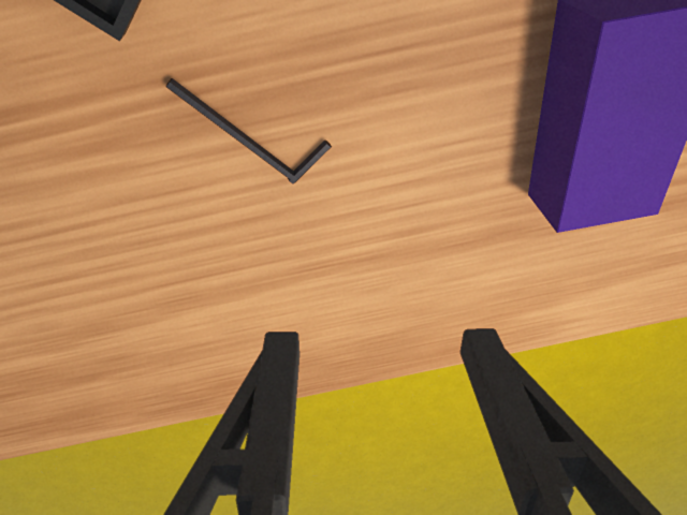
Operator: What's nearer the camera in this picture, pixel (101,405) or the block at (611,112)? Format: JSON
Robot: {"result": "block at (611,112)"}
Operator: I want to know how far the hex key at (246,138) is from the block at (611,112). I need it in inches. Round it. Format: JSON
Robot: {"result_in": 6}
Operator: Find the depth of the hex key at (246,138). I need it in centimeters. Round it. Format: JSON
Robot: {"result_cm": 22}
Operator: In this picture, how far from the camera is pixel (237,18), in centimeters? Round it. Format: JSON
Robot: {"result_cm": 19}
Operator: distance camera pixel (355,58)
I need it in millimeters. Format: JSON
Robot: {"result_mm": 208}
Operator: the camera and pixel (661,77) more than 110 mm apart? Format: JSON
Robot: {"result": true}
